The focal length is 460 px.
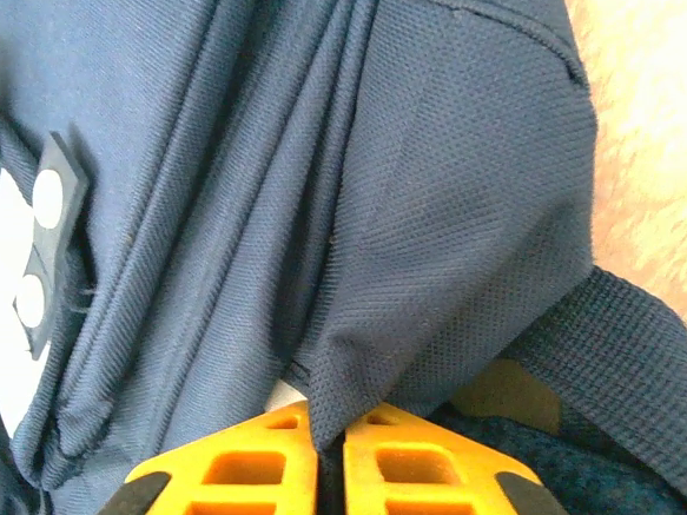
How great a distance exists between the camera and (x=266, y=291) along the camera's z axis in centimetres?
8.7

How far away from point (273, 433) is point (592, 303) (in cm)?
6.2

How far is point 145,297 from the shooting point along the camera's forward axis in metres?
0.102

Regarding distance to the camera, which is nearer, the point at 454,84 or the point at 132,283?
the point at 454,84

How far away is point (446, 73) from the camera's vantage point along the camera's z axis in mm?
70

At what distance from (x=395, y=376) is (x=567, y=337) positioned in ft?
0.114

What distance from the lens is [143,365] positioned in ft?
0.359

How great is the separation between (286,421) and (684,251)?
8.3 cm

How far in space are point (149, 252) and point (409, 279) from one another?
0.057 metres

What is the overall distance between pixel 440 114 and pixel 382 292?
0.096ft

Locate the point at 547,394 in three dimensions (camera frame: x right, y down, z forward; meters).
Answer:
(0.041, 0.028, 0.094)

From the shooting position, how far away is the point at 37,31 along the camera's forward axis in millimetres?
123

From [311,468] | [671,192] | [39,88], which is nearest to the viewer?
[311,468]

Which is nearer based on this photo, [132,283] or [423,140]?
[423,140]

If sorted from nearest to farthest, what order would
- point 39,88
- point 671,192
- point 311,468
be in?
1. point 311,468
2. point 671,192
3. point 39,88

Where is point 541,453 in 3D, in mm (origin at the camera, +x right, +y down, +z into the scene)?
(38, 38, 90)

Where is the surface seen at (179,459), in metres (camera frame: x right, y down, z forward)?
(-0.024, 0.030, 0.067)

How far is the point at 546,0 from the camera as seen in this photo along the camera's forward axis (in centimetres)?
6.8

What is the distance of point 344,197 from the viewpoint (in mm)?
84

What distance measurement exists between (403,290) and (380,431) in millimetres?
24

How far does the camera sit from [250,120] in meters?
0.088

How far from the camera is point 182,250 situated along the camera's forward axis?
0.331 ft
